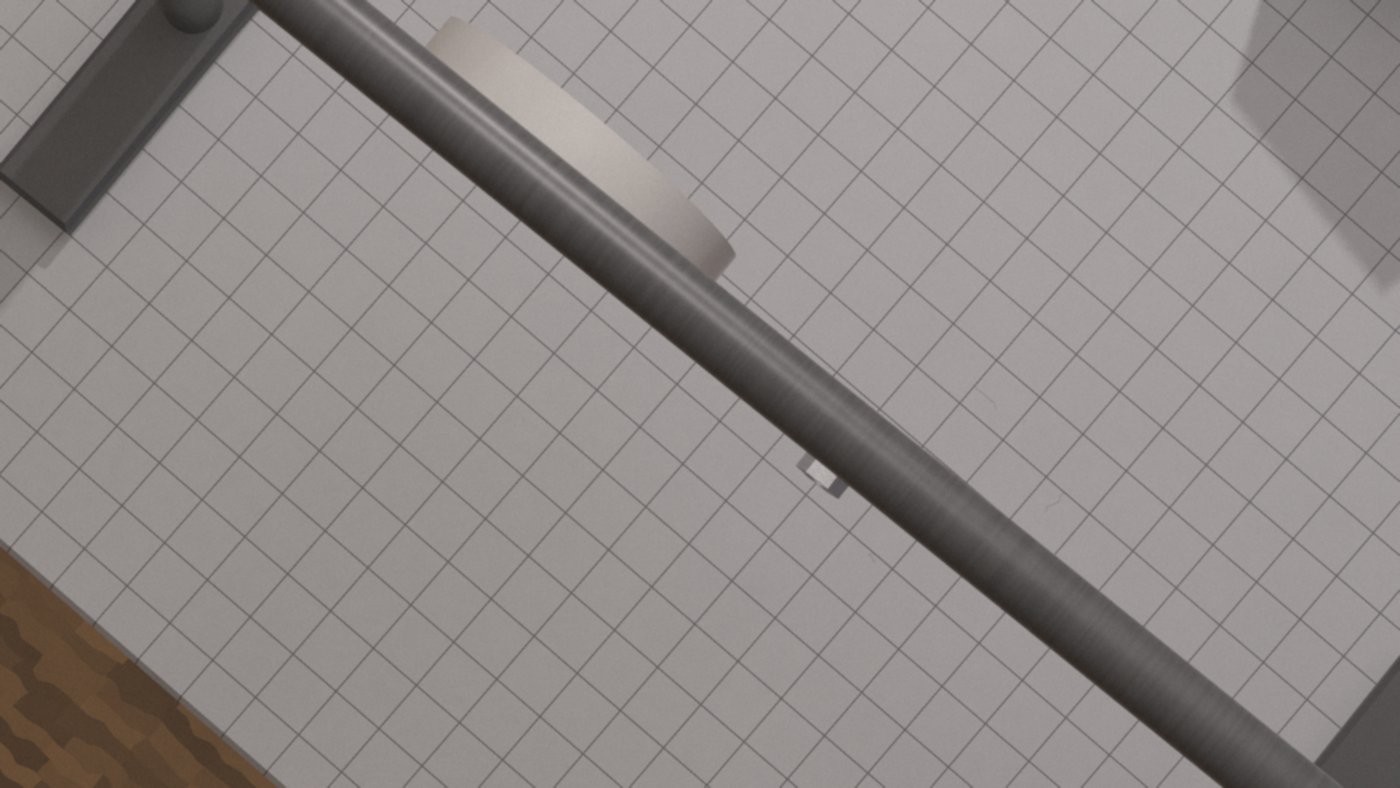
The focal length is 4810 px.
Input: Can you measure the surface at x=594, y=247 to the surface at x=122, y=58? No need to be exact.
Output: I'd say 1 ft.
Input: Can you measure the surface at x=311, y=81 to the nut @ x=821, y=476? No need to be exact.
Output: I'd say 1 ft.
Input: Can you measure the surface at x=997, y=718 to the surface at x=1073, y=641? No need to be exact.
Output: I'd say 1 ft.
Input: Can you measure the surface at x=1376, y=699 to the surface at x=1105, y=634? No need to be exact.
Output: I'd say 1 ft.
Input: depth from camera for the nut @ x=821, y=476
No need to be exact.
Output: Roughly 4 ft.
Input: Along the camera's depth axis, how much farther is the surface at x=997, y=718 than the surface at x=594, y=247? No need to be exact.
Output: Depth difference is 1 ft.
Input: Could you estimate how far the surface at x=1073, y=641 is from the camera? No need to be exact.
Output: Roughly 4 ft from the viewpoint.
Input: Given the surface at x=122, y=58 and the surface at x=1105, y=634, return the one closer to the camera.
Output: The closer one is the surface at x=1105, y=634.
